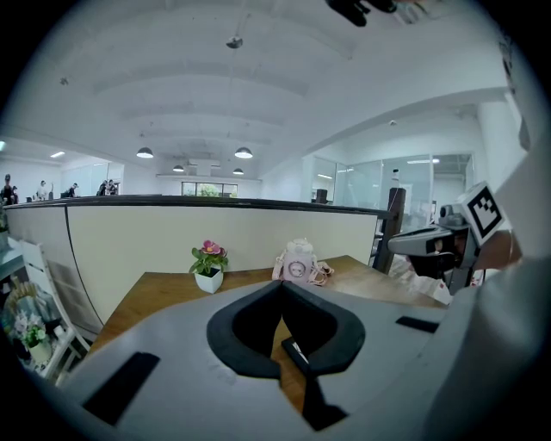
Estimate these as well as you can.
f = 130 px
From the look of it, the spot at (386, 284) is 0.41 m from the camera.
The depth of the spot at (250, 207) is 0.47 m.
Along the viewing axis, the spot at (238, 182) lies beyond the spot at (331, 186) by 1.18 m.
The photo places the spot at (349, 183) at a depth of 3.76 m.
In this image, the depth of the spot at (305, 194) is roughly 3.37 m.
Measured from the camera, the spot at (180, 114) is 2.50 m away.
